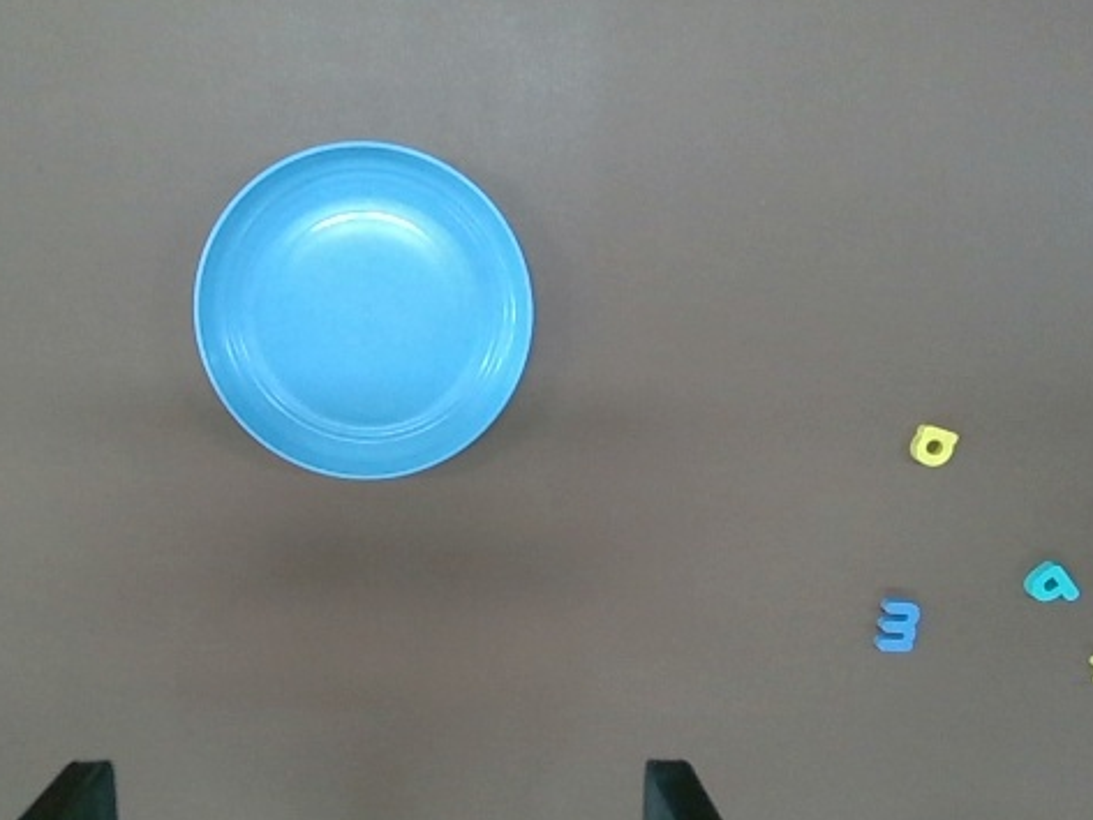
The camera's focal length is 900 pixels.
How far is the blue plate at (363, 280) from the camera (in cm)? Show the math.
Actual span ~ 19.6 cm
Opposite edges: (197, 310), (532, 310)
Apparent span = 532 - 197 = 335 px
Distance from the camera = focal length * actual span / apparent span = 900 * 19.6 / 335 = 52.7 cm
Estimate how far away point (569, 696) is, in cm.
61.8
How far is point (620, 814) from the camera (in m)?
0.64
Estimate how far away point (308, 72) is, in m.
0.51
